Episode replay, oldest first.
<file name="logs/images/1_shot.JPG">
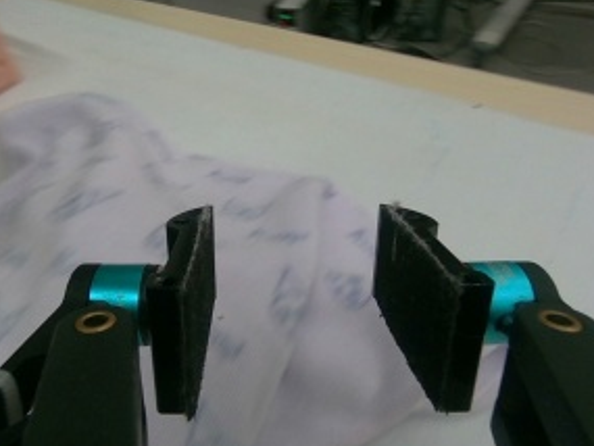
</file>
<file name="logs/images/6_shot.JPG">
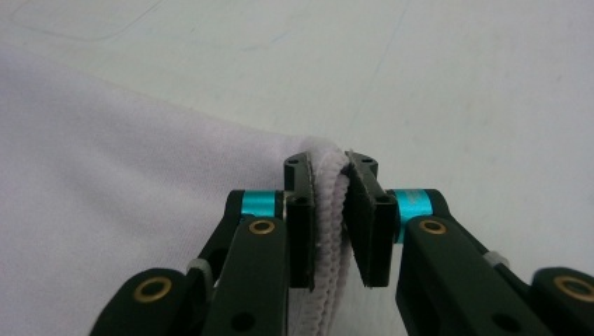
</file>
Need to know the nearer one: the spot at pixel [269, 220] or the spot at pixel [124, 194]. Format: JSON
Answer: {"estimate": "spot at pixel [269, 220]"}
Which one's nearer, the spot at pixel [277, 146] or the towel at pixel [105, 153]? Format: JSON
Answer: {"estimate": "spot at pixel [277, 146]"}
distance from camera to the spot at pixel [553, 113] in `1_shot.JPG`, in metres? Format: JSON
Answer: {"estimate_m": 0.33}
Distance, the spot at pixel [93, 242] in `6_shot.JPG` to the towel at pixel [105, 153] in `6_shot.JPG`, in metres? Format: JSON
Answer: {"estimate_m": 0.05}
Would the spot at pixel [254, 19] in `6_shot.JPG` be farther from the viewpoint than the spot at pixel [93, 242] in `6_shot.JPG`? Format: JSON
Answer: {"estimate": true}
